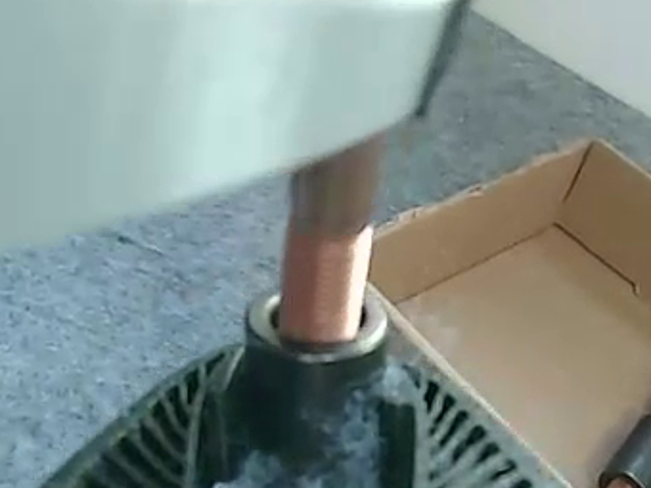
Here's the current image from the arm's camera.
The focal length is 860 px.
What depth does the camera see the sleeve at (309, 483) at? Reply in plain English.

From the viewpoint of this photo, the sleeve at (309, 483) is 11.6 centimetres away.

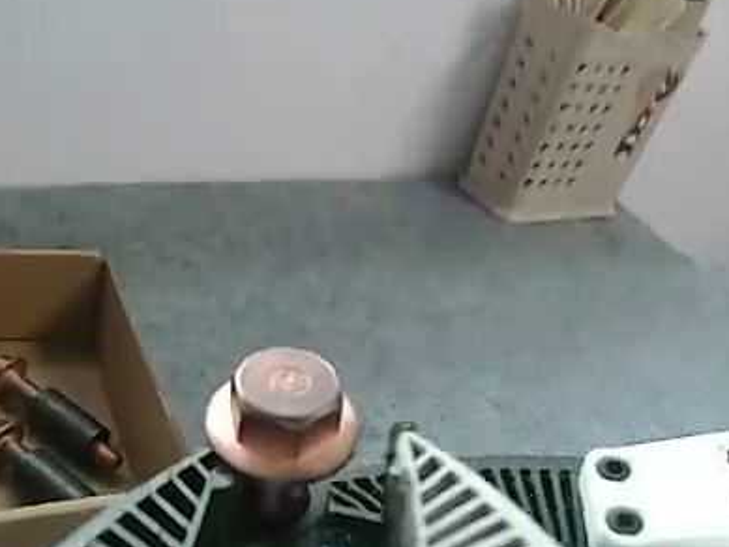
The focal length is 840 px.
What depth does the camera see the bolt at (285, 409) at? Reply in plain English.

From the viewpoint of this photo, the bolt at (285, 409) is 11.3 centimetres away.

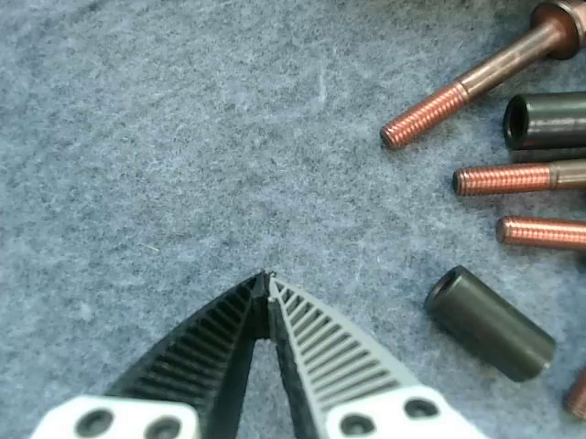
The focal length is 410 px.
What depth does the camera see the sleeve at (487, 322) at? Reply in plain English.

From the viewpoint of this photo, the sleeve at (487, 322) is 12.1 centimetres away.

